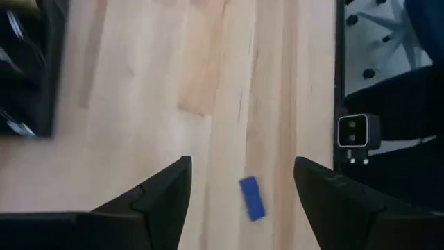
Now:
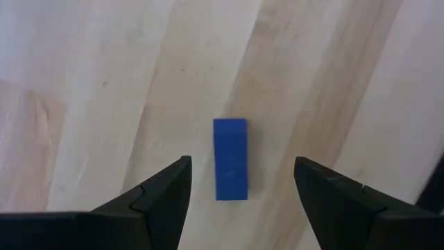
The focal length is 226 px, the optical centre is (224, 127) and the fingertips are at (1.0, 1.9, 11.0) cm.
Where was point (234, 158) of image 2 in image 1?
[254, 196]
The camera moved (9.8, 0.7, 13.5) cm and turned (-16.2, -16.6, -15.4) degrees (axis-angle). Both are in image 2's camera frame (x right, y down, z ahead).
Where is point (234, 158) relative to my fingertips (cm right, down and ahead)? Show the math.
Match in image 1: (254, 196)
Lens distortion: small
Without the rotation = (254, 196) rotated by (16.2, 16.6, 15.4) degrees = (310, 147)
Disparity in x = 310 - 234 = 76 px
Pixels from centre = 310 - 224 = 86 px
Depth = (focal length * move right - pixels from centre * move ahead) / disparity = (226 * 9.8 - 86 * 13.5) / 76 = (2214.8 - 1161) / 76 = 1053.8 / 76 = 13.9 cm
Right of the camera = (x - centre x) * depth / focal length = (234 - 224) * 13.9 / 226 = 0.6 cm
Down from the camera = (y - centre y) * depth / focal length = (158 - 127) * 13.9 / 226 = 1.9 cm
From the fingertips = (right, down, depth) - fingertips = (0.6, 1.9, 13.9) - (1.0, 1.9, 11.0) = (-0.4, 0.0, 2.9) cm
Between the fingers? no
